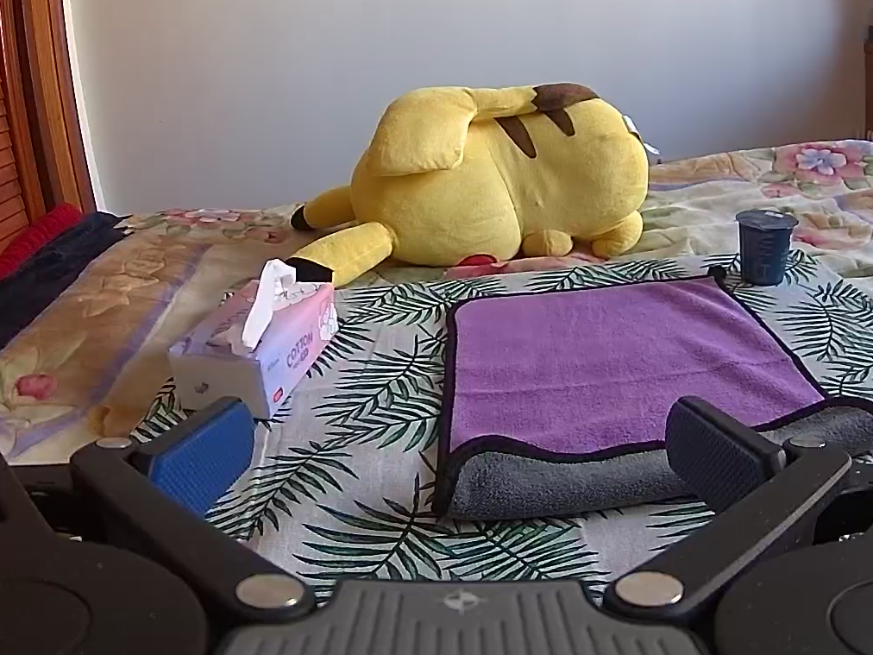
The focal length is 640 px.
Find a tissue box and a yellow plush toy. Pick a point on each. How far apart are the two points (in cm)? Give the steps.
Tissue box: at (206, 370), depth ≈ 46.1 cm
Yellow plush toy: at (460, 172), depth ≈ 77.3 cm
Gap in the image plane ≈ 27.0 cm
Depth gap = 77.3 − 46.1 = 31.2 cm
Distance = √(gap in the image plane² + depth gap²) = √(27.0² + 31.2²) = 41.3 cm
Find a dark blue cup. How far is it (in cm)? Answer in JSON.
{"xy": [767, 229], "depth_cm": 60.2}
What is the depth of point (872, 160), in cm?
101.1
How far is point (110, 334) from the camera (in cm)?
61.9
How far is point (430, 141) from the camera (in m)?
0.75
